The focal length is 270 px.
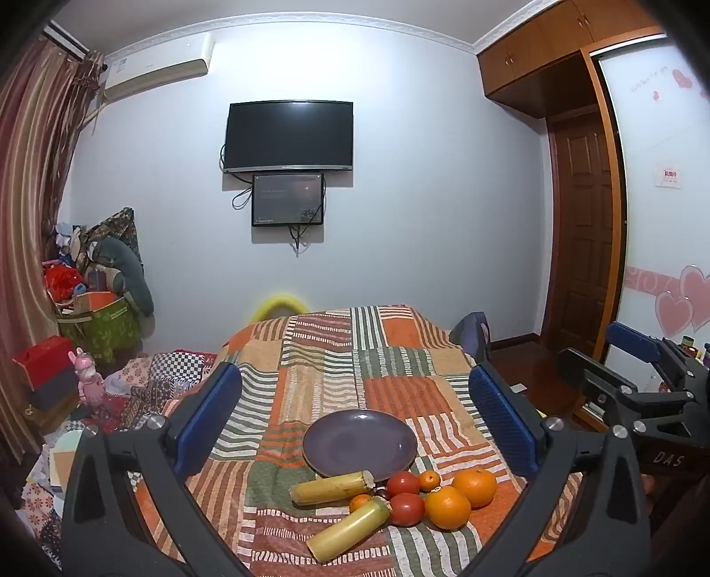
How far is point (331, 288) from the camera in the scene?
1599 millimetres

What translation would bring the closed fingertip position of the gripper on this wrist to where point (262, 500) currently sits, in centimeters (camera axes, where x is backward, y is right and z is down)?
(-13.8, -12.7, 25.6)

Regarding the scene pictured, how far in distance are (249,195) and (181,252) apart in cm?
52.4

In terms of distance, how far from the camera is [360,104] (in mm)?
1400

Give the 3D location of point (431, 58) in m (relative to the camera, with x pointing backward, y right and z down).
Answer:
(-1.404, 0.543, -1.644)

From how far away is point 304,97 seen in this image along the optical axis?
1.324 m

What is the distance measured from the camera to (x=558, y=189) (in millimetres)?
1682

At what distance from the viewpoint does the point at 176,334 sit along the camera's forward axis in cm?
143.2

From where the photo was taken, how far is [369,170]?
4.927ft

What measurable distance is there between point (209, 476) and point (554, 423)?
0.456 meters

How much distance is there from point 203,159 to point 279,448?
5.045 feet

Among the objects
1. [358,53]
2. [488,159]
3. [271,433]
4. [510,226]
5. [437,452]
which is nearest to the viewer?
[437,452]

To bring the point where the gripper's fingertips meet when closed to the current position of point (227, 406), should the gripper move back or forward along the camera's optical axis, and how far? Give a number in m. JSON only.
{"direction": "back", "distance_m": 0.032}

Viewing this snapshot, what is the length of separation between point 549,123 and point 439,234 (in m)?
1.544

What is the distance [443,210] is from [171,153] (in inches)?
68.65

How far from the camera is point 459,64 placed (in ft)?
4.757

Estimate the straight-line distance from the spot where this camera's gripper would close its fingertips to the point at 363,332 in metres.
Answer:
0.727

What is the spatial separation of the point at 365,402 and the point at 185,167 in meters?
1.557

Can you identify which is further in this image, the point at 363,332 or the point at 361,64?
the point at 361,64

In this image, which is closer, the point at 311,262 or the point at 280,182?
the point at 280,182

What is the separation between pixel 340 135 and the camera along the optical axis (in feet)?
4.462

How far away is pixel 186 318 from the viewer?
56.36 inches

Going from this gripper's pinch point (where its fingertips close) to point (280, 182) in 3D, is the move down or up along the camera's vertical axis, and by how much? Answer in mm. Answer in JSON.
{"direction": "up", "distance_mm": 587}

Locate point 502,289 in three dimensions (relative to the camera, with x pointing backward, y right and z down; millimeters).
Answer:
(-1891, 1126, 22)

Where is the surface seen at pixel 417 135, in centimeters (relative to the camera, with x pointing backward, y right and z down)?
(-151.5, 38.7, -96.0)

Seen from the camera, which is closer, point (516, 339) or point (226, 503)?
point (226, 503)

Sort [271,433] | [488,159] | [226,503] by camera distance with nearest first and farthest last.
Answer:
1. [226,503]
2. [271,433]
3. [488,159]
